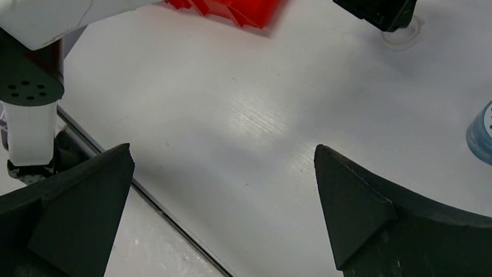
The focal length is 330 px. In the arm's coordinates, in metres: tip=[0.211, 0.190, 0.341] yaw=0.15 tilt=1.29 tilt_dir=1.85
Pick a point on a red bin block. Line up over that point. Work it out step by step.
Red bin block: pixel (241, 10)
Where the gripper would land: (332, 212)
Error right in the image ≈ -0.099 m
Error up in the image ≈ 0.306 m
Image right, in the arm's axes = (cos(yaw), sin(yaw)) = (cos(0.15), sin(0.15)) = (0.989, 0.149)
Image up, in the arm's axes = (-sin(yaw), cos(yaw)) = (-0.149, 0.989)
Move = error right × image right + error up × image up = -0.099 × (0.989, 0.149) + 0.306 × (-0.149, 0.989) = (-0.144, 0.288) m
Target = tip + move = (0.211, 0.190) + (-0.144, 0.288) = (0.067, 0.478) m
Distance to move = √((-0.144)² + 0.288²) = 0.322 m
Already lined up (within 0.02 m)? 0.322 ≥ 0.02, so no
